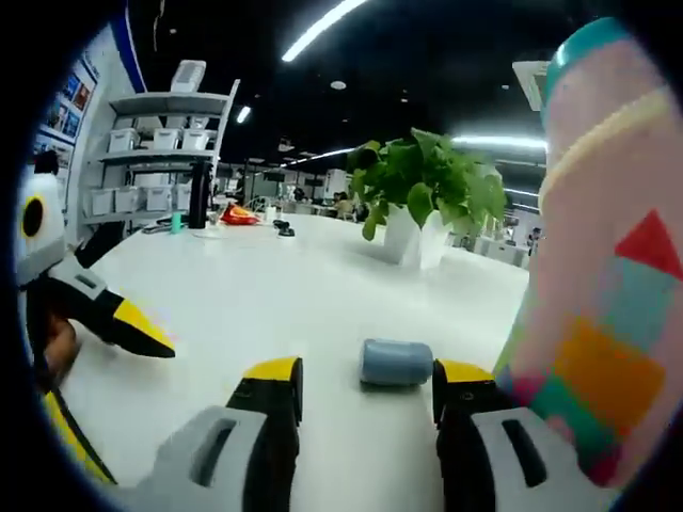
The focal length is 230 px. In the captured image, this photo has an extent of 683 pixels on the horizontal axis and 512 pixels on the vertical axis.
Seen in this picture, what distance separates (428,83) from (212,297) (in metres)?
3.257

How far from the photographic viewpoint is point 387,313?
0.246 metres

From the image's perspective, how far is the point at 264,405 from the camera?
0.065 meters

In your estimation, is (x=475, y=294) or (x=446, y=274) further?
(x=446, y=274)

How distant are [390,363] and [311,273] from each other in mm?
238

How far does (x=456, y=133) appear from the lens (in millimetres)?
3472

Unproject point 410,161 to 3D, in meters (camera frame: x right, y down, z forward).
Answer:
(0.093, -0.182, 0.376)

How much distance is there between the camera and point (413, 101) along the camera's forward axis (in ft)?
8.986

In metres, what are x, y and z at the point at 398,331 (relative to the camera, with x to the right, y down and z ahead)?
(0.038, 0.069, 0.209)

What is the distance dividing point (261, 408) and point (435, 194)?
396 mm

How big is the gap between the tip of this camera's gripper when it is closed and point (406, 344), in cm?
2.2

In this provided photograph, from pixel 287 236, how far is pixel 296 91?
3496 mm

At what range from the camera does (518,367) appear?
69 mm

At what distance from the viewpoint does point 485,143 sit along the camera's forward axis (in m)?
3.541

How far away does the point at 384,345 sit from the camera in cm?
13.5

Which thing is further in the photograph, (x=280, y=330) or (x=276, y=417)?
(x=280, y=330)

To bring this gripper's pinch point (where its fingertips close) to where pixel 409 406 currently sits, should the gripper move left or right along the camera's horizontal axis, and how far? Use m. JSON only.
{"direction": "right", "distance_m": 0.020}

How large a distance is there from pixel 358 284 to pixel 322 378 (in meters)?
0.198

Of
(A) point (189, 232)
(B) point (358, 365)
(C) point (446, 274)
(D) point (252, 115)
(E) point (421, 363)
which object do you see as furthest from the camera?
(D) point (252, 115)

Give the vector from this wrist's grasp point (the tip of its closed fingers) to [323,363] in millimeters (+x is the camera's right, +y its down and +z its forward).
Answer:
(-37, 19, 22)

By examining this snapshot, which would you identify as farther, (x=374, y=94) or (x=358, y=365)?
(x=374, y=94)

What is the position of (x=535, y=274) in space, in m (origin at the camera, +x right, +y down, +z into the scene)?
(0.079, 0.006, 0.079)

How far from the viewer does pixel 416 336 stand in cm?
20.3

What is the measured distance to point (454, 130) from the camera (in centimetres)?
336.5

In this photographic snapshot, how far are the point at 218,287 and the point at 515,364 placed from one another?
0.288 metres

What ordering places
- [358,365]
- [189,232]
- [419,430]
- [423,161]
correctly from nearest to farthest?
[419,430]
[358,365]
[423,161]
[189,232]

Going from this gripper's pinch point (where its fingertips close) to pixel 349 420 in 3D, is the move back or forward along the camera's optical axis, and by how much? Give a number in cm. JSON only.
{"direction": "back", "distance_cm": 2.6}
